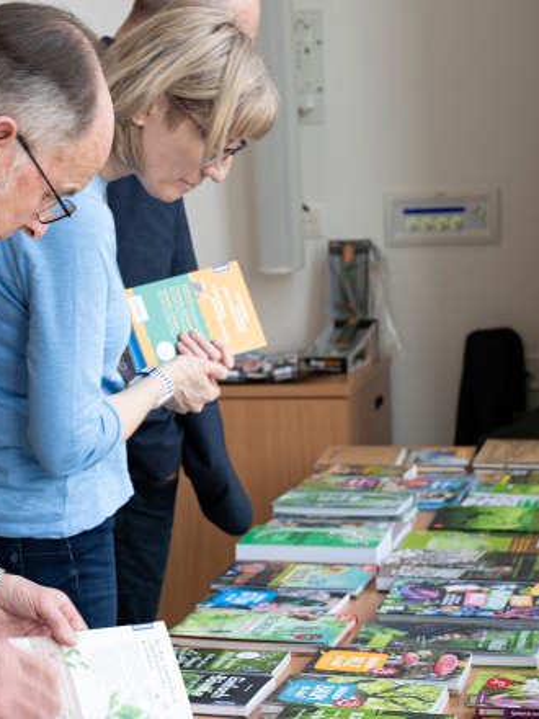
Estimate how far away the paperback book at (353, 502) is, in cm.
273.8
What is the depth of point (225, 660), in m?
1.93
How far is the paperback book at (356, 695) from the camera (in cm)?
176.9
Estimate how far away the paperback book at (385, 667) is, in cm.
187.7
